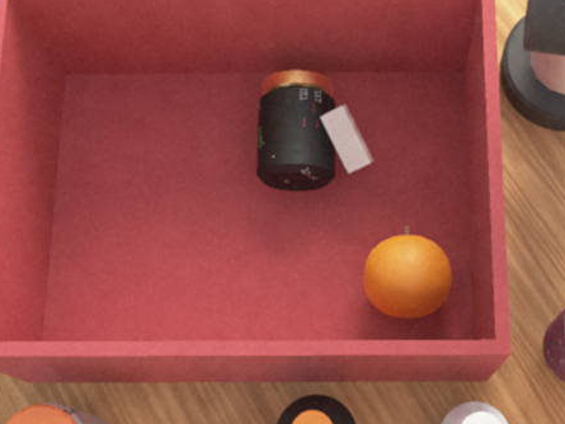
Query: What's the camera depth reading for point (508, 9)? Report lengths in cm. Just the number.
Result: 100.5
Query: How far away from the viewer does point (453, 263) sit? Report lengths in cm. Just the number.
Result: 94.1
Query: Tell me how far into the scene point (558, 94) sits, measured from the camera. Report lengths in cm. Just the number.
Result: 94.1
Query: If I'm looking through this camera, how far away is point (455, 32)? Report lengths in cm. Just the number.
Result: 90.6
